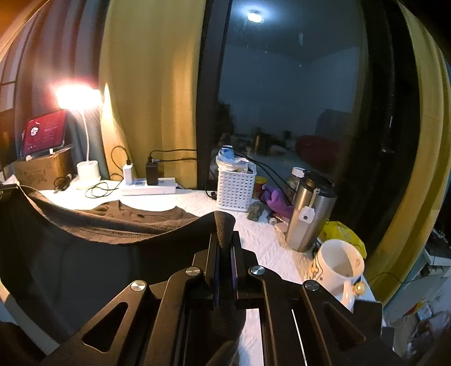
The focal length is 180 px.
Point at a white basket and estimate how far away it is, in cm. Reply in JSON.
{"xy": [235, 187], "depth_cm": 45.2}
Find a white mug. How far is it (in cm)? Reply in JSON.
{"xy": [337, 266], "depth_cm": 27.5}
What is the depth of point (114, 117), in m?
0.41
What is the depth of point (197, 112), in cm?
43.3
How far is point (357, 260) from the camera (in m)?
0.23
